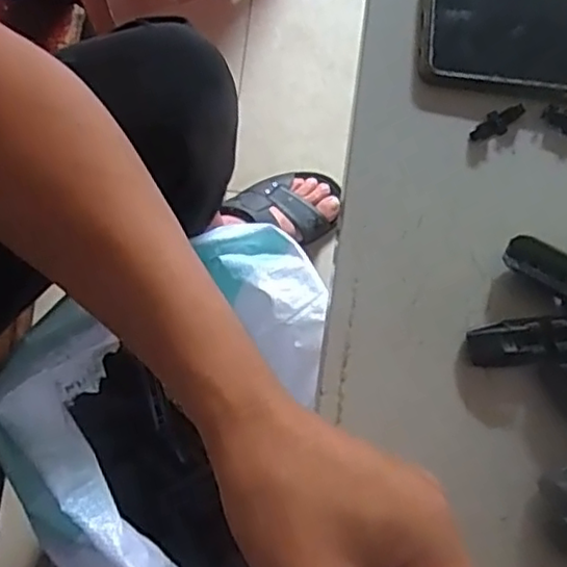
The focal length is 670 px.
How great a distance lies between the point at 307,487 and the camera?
10.68 inches

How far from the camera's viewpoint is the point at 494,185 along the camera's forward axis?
0.376m

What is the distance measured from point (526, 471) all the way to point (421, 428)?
0.055 meters

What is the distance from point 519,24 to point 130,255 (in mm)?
260

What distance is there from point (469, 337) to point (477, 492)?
2.95 inches

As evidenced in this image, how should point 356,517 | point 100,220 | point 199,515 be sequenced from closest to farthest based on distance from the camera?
point 356,517 < point 100,220 < point 199,515

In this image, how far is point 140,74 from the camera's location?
419mm

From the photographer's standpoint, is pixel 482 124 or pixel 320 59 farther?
pixel 320 59

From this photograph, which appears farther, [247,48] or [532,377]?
[247,48]

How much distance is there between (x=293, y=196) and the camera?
0.873 meters

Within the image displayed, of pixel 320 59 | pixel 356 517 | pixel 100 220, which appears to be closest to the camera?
pixel 356 517

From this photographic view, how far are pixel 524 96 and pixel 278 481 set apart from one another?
25.5 cm

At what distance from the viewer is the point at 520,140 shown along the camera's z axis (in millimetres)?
380

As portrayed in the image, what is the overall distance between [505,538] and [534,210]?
0.553ft

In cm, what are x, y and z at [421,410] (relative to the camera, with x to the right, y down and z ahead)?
(7.1, 6.3, 35.5)

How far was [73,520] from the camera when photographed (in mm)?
459

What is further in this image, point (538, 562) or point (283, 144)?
point (283, 144)

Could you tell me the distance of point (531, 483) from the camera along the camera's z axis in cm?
35.0

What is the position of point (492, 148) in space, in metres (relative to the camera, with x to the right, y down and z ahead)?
(0.120, -0.079, 0.378)

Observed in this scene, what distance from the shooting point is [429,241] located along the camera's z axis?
1.210ft

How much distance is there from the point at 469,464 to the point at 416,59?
0.729ft

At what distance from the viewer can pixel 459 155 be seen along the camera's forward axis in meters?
0.376

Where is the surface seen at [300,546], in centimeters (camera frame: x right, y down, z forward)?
(0.6, 9.5, 26.3)
